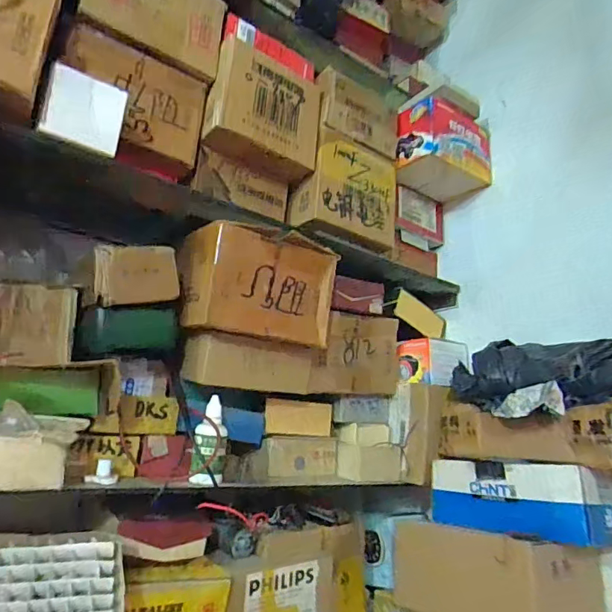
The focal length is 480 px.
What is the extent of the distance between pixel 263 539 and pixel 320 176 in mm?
463

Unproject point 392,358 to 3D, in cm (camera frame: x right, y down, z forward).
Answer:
(12.7, 7.7, 70.7)

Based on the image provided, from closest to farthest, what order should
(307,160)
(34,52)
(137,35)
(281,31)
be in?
(34,52) < (137,35) < (307,160) < (281,31)

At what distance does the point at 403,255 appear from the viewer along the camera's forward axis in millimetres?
778

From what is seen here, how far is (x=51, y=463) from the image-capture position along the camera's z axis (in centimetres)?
41.2

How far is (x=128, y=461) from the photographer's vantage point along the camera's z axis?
1.684 ft

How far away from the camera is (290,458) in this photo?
0.614m

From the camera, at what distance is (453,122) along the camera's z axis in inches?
28.66

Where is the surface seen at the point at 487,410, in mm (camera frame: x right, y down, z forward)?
(217, 124, 577)

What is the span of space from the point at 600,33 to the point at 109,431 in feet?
2.826

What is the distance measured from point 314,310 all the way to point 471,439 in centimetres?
26.0

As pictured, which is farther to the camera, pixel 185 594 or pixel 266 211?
pixel 266 211

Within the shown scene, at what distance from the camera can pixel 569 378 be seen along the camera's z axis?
1.744ft

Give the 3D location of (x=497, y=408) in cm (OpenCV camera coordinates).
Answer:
(22.1, 11.9, 56.0)

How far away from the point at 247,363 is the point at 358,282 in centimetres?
20.7

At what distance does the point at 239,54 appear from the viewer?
0.588 meters

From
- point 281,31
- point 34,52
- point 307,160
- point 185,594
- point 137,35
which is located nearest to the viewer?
point 34,52

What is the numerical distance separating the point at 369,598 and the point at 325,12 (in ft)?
2.905

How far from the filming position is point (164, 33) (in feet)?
1.849

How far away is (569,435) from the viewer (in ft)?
1.647

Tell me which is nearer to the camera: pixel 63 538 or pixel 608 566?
pixel 63 538

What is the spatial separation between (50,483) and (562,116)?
2.756ft

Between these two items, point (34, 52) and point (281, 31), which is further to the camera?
point (281, 31)
